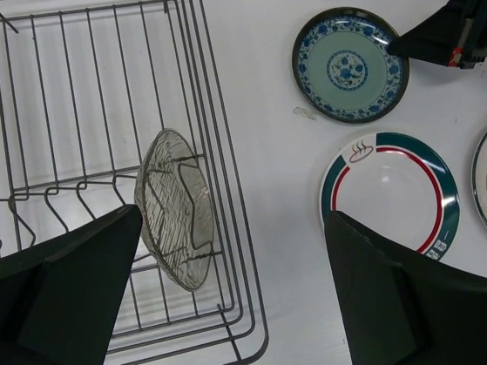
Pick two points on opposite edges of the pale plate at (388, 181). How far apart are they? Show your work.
Actual size: about 17.2 cm
Edges: (329, 166), (458, 210)
Size in pixels = sqrt((458 - 329)^2 + (210 - 166)^2) = 136 px
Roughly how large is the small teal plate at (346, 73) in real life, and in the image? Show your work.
Actual size: about 15.1 cm
Edges: (308, 22), (393, 107)
Size in pixels = sqrt((393 - 308)^2 + (107 - 22)^2) = 120 px
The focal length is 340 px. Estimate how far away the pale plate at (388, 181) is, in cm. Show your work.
Depth = focal length * actual size / size in pixels = 340 * 17.2 / 136 = 43.0 cm
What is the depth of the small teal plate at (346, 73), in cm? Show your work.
Depth = focal length * actual size / size in pixels = 340 * 15.1 / 120 = 42.8 cm
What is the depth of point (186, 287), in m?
0.299
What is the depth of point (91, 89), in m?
0.398
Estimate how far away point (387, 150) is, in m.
0.424
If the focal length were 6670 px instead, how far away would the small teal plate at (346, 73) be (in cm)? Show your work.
Depth = focal length * actual size / size in pixels = 6670 * 15.1 / 120 = 839.3 cm
